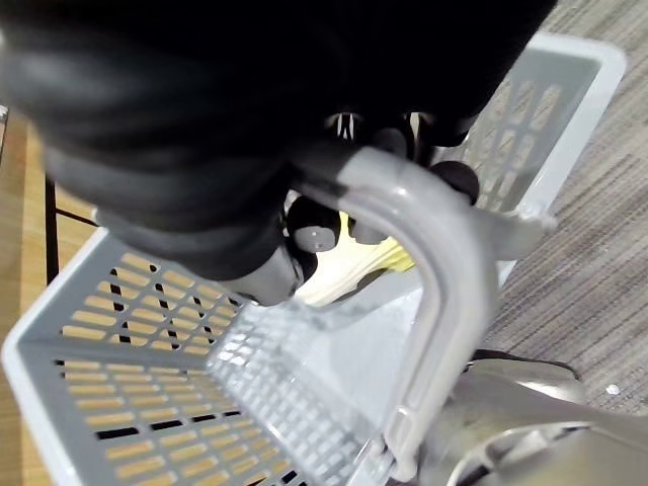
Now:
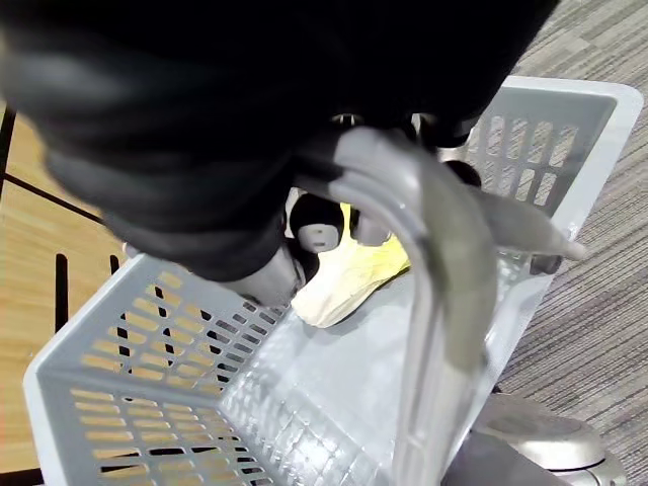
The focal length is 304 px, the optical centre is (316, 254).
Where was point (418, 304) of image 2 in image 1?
on the gripper
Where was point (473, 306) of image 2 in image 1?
on the gripper
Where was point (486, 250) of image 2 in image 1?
on the gripper
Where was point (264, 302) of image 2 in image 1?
on the gripper
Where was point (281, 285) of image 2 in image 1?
on the gripper
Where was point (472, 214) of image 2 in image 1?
on the gripper
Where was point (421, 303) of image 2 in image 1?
on the gripper
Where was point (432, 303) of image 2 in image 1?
on the gripper
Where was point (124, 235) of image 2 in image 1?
on the gripper
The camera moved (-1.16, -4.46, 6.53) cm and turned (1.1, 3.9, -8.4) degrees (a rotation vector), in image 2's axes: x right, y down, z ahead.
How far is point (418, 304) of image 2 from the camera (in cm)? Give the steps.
In image 1: it moves with the camera, so can't triangulate
Depth ≈ 7.4 cm
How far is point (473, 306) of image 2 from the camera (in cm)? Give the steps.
In image 1: it moves with the camera, so can't triangulate
Depth ≈ 7.1 cm
